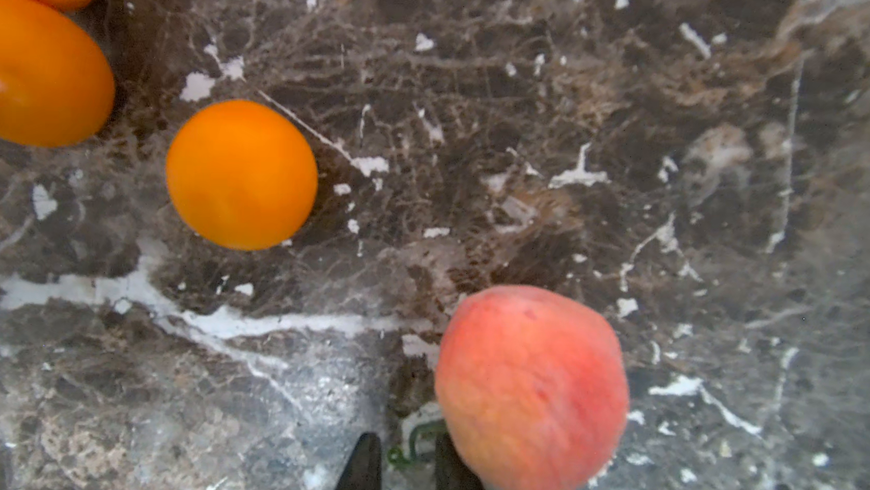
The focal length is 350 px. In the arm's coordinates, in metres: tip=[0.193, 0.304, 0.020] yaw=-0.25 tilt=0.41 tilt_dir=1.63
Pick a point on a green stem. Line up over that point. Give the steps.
Green stem: at (410, 450)
Going straight down, the gripper lands at: (415, 427)
Gap right in the image ≈ -0.001 m
Gap up in the image ≈ -0.007 m
Image right, in the arm's axes = (cos(yaw), sin(yaw)) = (cos(-0.25), sin(-0.25)) = (0.969, -0.247)
Image up, in the arm's axes = (-sin(yaw), cos(yaw)) = (0.247, 0.969)
Move = gap right × image right + gap up × image up = -0.001 × (0.969, -0.247) + (-0.007) × (0.247, 0.969) = (-0.003, -0.007) m
New position = tip + move = (0.193, 0.304) + (-0.003, -0.007) = (0.190, 0.297) m
Distance to move = √((-0.003)² + (-0.007)²) = 0.008 m
Already lined up (within 0.02 m)? 0.008 < 0.02, so yes
